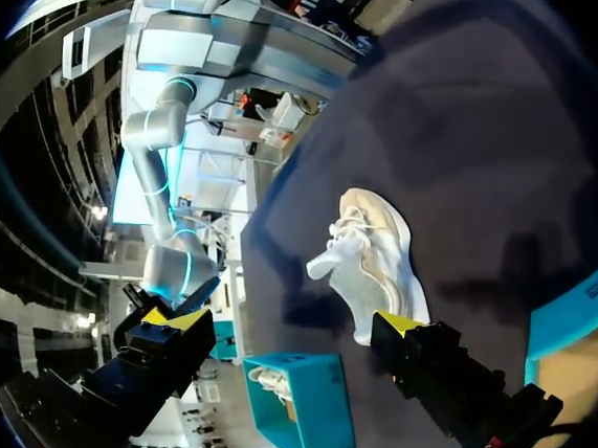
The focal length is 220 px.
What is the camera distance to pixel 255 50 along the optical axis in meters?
0.58

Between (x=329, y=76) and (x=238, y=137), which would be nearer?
(x=329, y=76)

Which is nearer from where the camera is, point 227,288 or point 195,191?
point 227,288

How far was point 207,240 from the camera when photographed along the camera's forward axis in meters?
4.16

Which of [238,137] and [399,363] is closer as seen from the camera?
[399,363]

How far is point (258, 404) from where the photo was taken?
575mm

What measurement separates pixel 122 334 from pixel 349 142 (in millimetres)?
585

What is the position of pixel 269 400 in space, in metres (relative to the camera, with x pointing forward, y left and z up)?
(0.601, 0.101, -0.629)

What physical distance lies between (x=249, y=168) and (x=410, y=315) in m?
3.52

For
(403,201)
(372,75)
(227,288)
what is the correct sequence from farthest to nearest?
(227,288), (372,75), (403,201)

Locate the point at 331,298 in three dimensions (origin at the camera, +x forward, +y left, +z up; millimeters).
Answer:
(502, -78, -178)

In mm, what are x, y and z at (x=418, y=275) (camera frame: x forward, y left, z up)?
(318, -196, -83)

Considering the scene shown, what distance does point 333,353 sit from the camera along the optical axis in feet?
1.53

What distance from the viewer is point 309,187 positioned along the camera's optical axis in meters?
0.63

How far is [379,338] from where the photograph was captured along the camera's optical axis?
0.303 ft

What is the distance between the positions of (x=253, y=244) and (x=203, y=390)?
23.045ft

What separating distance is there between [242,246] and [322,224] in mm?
710

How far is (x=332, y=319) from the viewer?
1.607 feet

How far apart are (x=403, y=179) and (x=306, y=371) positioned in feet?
1.40

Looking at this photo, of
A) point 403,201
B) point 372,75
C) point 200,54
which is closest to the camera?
point 403,201

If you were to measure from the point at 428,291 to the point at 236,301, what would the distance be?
1.42 m

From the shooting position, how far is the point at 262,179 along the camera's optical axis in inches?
126.34

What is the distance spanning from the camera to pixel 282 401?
2.041 ft
